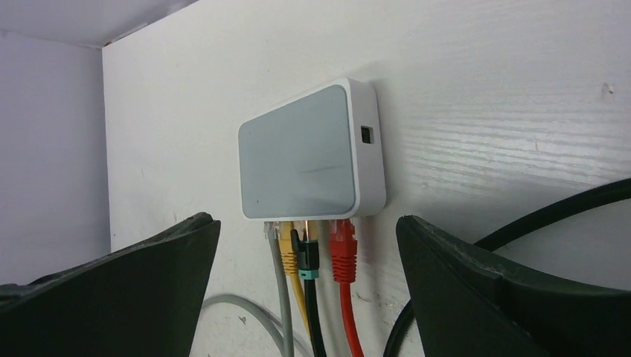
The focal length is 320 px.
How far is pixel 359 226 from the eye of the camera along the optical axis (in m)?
0.182

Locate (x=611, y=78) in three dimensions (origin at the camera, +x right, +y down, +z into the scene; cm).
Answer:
(9.7, -3.3, 10.4)

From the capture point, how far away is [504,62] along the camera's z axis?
126 millimetres

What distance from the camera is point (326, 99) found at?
0.164 m

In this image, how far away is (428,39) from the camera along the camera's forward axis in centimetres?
14.7

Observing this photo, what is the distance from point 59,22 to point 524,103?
0.571 metres

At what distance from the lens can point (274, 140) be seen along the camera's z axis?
7.69 inches

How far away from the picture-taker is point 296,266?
0.196m

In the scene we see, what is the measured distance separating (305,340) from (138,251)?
0.166 m

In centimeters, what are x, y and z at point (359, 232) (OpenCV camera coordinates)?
(2.6, 3.1, 18.3)

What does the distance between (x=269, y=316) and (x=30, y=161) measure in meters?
0.533

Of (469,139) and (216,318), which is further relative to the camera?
(216,318)

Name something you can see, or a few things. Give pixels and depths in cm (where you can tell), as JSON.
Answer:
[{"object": "teal band", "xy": [309, 274]}, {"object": "switch", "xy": [301, 152], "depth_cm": 17.8}]

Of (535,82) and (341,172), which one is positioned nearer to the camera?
(535,82)

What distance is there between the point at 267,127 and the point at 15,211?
57.3cm

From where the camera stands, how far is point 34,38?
506 mm

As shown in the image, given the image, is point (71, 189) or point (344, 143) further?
point (71, 189)

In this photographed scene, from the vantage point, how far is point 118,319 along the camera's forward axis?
2.82 inches
